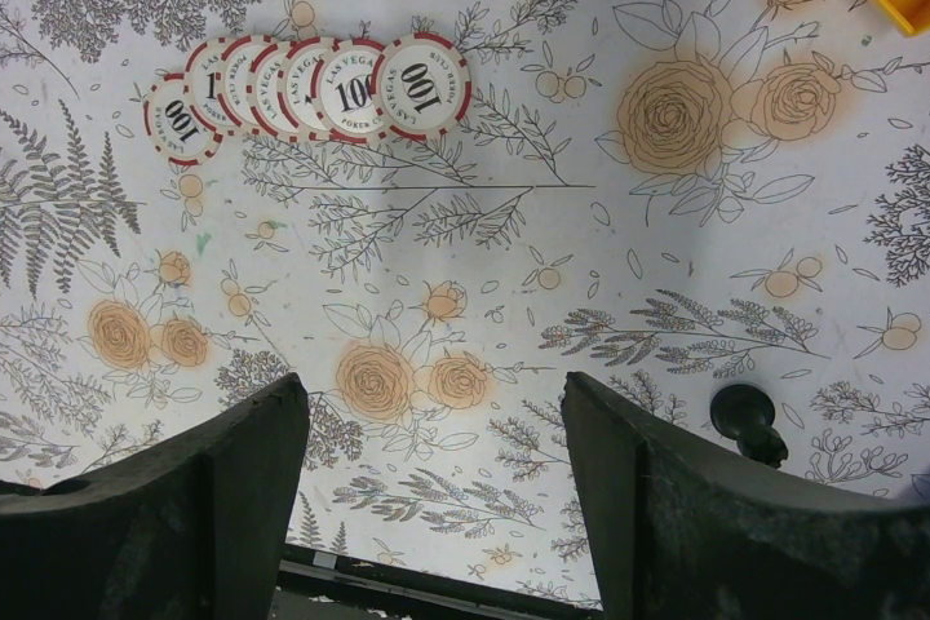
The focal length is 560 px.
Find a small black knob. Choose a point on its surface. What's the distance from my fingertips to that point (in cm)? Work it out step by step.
Where the fingertips would meet: pixel (435, 385), depth ≈ 14.9 cm
Small black knob: pixel (749, 419), depth ≈ 22.0 cm
Forward = object depth - fingertip depth = 22.0 - 14.9 = 7.1 cm
Right of the fingertips ≈ 12.5 cm
Down from the fingertips ≈ 2.3 cm
Total distance = sqrt(forward^2 + right^2 + down^2) = sqrt(7.1^2 + 12.5^2 + 2.3^2) = 14.6 cm
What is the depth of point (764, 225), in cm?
21.2
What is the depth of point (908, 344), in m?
0.212
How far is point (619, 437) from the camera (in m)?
0.102
